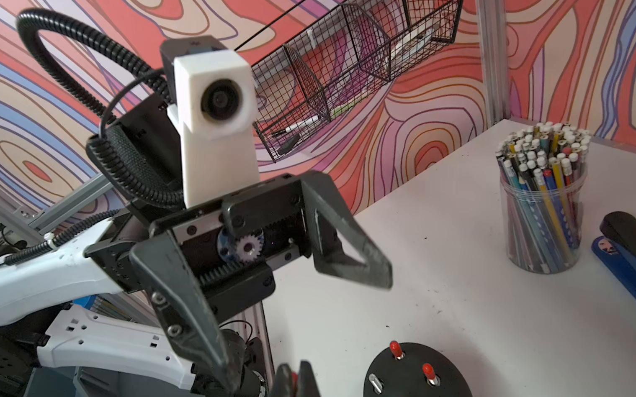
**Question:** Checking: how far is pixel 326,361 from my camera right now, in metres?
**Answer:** 0.463 m

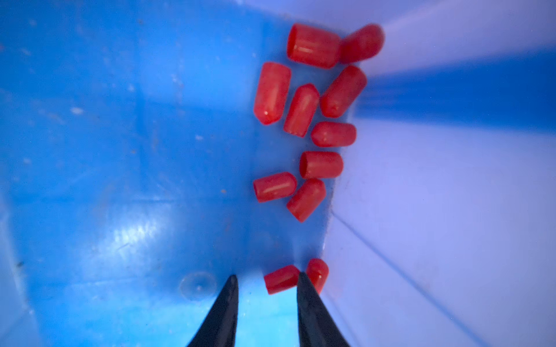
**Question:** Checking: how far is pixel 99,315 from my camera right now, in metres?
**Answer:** 0.085 m

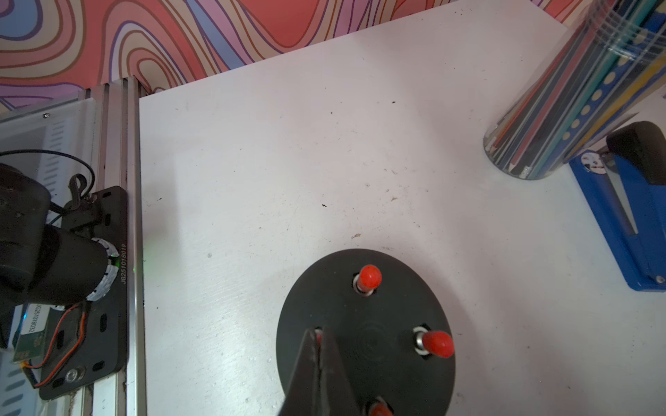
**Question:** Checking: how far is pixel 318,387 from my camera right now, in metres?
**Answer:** 0.067 m

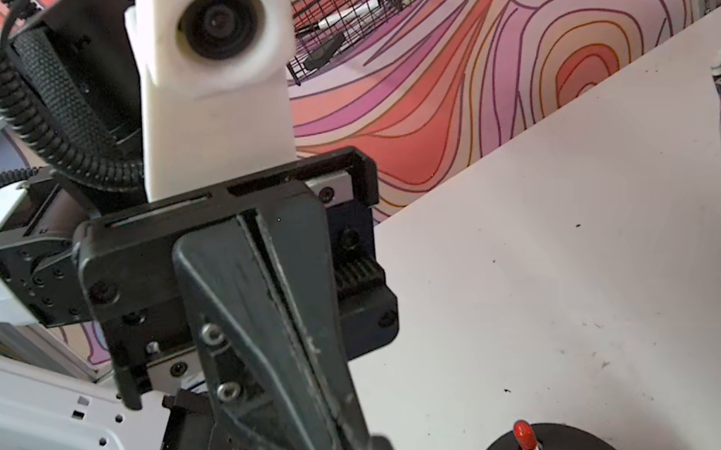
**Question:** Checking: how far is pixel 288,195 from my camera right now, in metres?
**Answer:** 0.161 m

